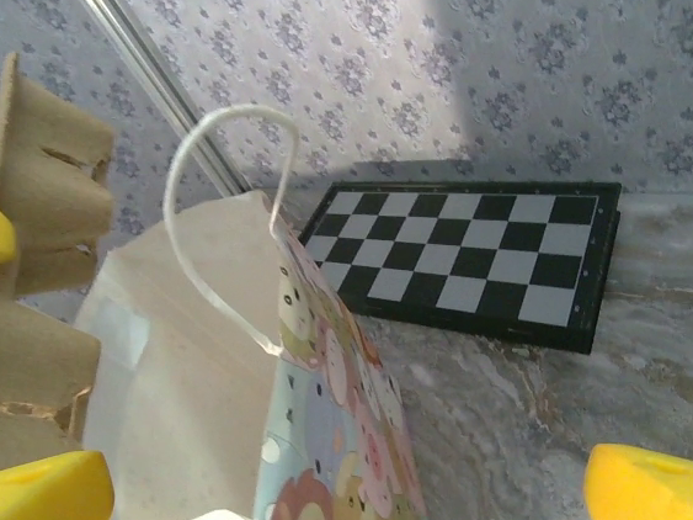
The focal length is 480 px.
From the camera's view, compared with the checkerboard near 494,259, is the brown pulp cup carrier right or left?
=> Left.
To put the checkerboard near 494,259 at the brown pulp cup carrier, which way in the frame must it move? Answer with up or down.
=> Down.
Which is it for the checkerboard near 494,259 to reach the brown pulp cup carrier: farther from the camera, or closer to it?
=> Closer.
